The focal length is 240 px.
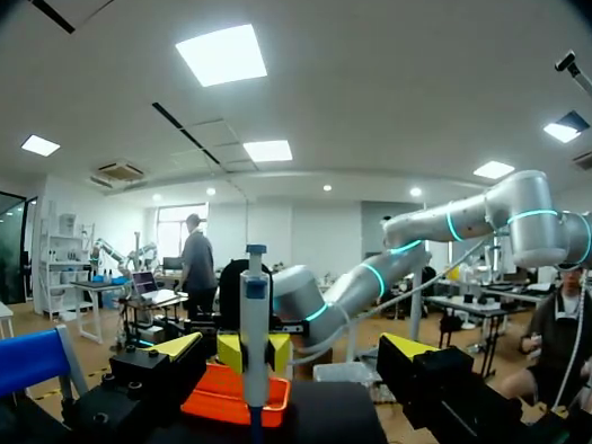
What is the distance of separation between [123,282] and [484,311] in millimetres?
3949

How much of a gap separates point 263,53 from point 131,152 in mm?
2467

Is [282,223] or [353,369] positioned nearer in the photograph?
[353,369]

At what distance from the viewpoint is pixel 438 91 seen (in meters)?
1.729

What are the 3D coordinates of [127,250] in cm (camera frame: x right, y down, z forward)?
(-404.2, 57.9, 471.6)

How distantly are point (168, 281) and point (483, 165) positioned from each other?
6740 mm

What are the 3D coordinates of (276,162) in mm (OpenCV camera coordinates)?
(-298, -944, 3721)

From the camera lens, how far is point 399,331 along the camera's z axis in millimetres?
3298

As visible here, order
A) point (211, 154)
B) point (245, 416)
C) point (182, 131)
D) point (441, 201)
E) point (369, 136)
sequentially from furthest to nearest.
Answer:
point (441, 201), point (211, 154), point (369, 136), point (182, 131), point (245, 416)

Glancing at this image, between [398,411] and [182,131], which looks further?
[182,131]

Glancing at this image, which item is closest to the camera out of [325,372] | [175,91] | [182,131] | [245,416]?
[245,416]

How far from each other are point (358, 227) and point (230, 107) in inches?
160.03

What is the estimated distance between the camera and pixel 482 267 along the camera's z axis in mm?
3769

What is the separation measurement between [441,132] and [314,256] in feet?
12.252

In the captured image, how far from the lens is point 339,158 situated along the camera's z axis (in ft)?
11.648

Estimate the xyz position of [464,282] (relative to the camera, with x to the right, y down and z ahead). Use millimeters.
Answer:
(2931, 951, 3318)

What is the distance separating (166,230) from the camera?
18.344 feet

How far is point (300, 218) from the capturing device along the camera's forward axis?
5.481 m

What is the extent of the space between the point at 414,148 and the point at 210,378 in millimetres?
3431

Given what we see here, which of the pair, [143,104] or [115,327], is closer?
[143,104]

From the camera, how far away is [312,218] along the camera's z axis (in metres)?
5.479

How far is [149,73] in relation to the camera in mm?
1455

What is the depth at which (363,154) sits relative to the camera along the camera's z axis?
3.380m
